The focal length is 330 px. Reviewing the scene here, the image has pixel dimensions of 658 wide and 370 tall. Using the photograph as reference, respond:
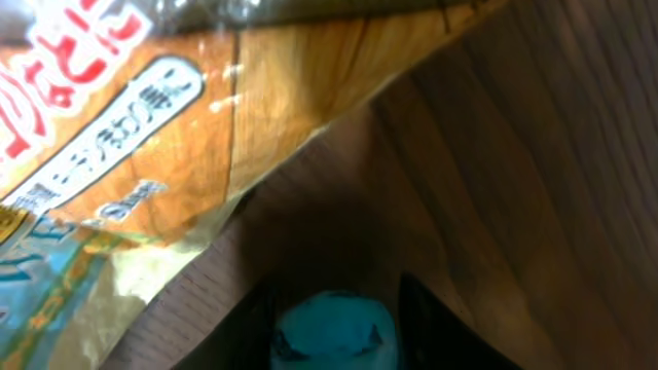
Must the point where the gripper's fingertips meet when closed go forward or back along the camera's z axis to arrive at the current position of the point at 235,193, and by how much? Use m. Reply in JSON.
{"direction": "back", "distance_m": 0.036}

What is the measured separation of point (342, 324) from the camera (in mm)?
86

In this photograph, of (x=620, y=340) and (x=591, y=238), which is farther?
(x=620, y=340)

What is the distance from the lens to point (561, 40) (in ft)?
0.331

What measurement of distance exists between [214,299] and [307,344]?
3.0 cm

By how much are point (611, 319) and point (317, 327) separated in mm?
141

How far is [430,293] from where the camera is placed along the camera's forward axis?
7.9 cm

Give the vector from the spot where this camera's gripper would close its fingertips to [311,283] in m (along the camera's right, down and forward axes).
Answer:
(-0.004, -0.005, 0.006)

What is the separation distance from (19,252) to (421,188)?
9.5 cm

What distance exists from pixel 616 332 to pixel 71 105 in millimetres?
206

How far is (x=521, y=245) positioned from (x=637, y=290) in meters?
0.073

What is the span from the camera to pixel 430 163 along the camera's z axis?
3.95 inches

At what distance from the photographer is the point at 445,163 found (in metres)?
0.102

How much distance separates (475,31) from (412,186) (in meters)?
0.047

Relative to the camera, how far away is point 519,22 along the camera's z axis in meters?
0.096

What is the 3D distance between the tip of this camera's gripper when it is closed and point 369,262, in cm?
2.0

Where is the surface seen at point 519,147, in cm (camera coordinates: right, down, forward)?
(6.3, -1.2, 10.7)

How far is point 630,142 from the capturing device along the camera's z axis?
0.119m

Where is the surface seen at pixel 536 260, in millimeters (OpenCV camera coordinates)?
(78, 29, 123)

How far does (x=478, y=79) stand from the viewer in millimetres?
97

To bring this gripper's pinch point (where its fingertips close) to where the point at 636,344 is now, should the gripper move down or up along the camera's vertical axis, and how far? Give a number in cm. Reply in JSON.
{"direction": "down", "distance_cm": 4.0}

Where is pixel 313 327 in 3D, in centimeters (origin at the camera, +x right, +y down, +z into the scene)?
(-0.3, 3.7, 8.6)

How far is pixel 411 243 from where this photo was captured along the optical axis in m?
0.106

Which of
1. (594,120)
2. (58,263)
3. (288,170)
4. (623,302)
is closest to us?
(58,263)

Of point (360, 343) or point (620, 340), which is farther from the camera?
point (620, 340)

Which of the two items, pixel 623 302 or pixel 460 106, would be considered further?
pixel 623 302

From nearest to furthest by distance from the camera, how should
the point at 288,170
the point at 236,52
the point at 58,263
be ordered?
the point at 236,52 → the point at 58,263 → the point at 288,170
